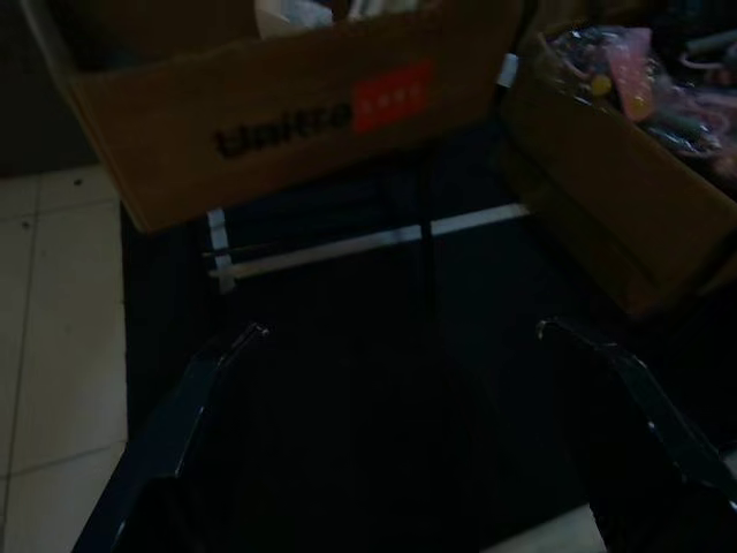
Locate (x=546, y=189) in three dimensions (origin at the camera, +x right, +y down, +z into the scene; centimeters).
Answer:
(34.2, -17.0, 92.2)

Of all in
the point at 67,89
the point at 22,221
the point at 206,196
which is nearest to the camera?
the point at 67,89

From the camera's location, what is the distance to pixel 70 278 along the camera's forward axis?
0.861 metres

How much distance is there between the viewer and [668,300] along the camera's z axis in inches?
31.33

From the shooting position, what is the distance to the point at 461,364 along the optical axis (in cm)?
79.2

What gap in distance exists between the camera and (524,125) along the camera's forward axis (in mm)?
886

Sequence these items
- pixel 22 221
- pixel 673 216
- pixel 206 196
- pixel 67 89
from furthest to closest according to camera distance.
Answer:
pixel 22 221, pixel 673 216, pixel 206 196, pixel 67 89

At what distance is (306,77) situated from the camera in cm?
41.1

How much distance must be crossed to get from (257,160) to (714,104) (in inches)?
27.38

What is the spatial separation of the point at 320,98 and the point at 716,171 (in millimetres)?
577

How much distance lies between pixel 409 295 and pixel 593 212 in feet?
1.175

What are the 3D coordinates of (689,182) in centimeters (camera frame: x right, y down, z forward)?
(45.3, -13.3, 66.6)

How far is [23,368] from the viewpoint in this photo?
0.770 metres

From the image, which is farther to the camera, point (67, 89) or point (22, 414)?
point (22, 414)

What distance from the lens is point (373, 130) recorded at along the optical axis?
0.508 metres

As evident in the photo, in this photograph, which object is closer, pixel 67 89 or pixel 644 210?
pixel 67 89

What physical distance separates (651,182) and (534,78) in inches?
10.48

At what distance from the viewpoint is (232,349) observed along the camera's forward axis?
86 mm

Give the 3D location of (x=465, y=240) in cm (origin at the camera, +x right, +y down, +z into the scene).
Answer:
(18.7, -7.1, 94.1)

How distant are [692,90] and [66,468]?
3.708 ft

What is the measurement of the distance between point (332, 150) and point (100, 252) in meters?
0.624

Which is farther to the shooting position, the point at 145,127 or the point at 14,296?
the point at 14,296

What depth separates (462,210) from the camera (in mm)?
996
